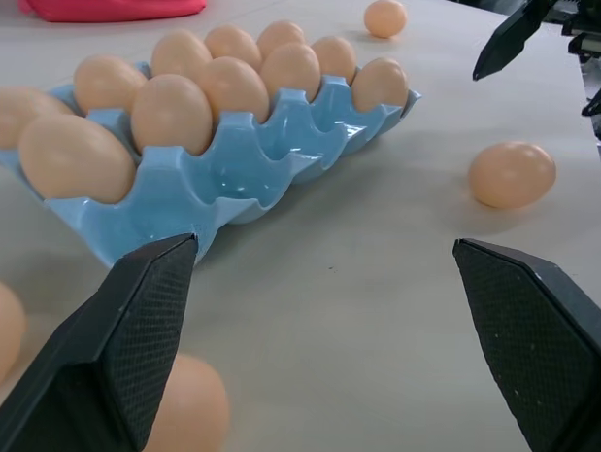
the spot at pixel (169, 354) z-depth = 3.2 in
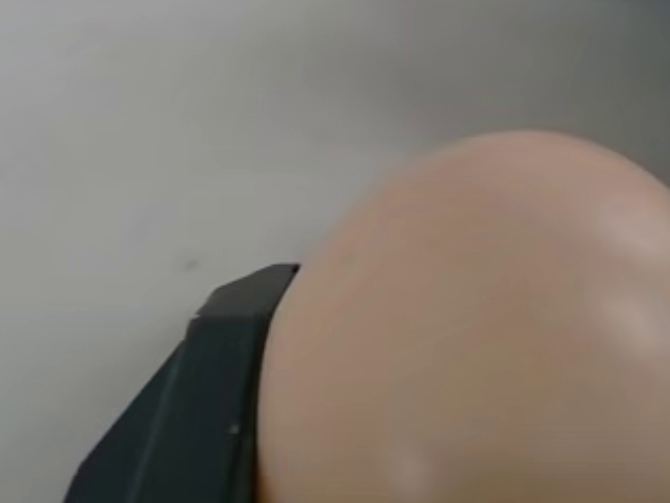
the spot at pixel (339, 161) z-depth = 4.5 in
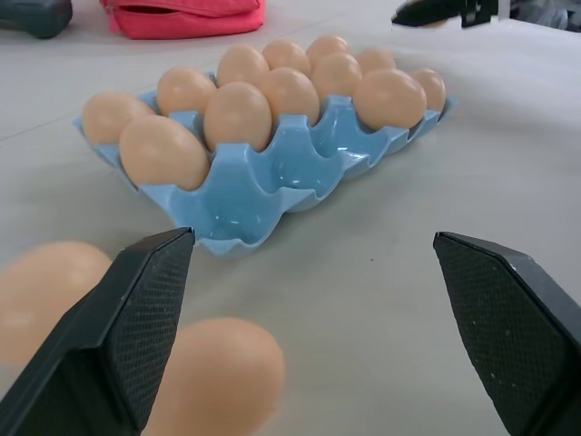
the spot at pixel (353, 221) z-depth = 7.7 in
